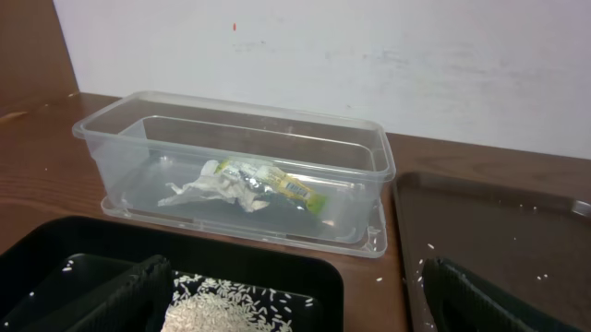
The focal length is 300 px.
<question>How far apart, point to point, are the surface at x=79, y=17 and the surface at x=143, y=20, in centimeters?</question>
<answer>Just about 12.6 cm.</answer>
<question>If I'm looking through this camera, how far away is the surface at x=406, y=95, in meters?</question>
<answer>The camera is 0.574 m from the surface at x=406, y=95.</answer>
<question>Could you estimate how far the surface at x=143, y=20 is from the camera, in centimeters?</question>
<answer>The depth is 55.1 cm.</answer>
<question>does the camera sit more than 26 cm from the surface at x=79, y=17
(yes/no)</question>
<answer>yes</answer>
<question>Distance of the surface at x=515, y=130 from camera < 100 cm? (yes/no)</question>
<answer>yes</answer>
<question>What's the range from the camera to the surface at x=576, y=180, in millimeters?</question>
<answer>The camera is 505 mm from the surface at x=576, y=180.</answer>
